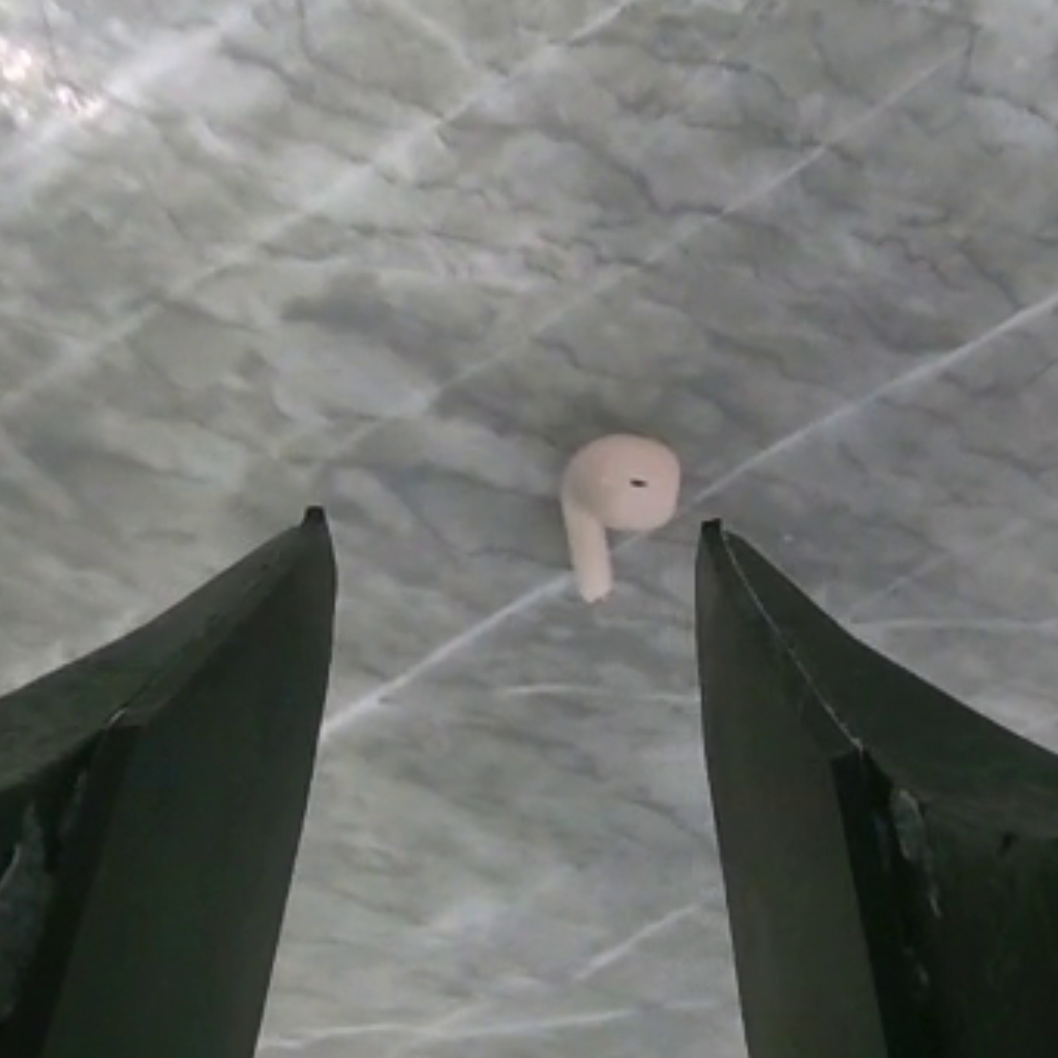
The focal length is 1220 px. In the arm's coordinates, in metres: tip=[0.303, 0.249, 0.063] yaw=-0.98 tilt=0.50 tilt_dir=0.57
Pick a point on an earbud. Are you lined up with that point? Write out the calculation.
Earbud: pixel (622, 485)
Where the gripper would land: (515, 407)
Offset right in the image ≈ 0.018 m
Offset up in the image ≈ -0.013 m
Image right, in the arm's axes = (cos(yaw), sin(yaw)) = (cos(-0.98), sin(-0.98)) = (0.557, -0.830)
Image up, in the arm's axes = (-sin(yaw), cos(yaw)) = (0.830, 0.557)
Move = offset right × image right + offset up × image up = 0.018 × (0.557, -0.830) + (-0.013) × (0.830, 0.557) = (-0.001, -0.022) m
Goal = tip + move = (0.303, 0.249) + (-0.001, -0.022) = (0.302, 0.227) m
Length of the move = √((-0.001)² + (-0.022)²) = 0.022 m
Lined up (within 0.02 m)? 0.022 ≥ 0.02, so no
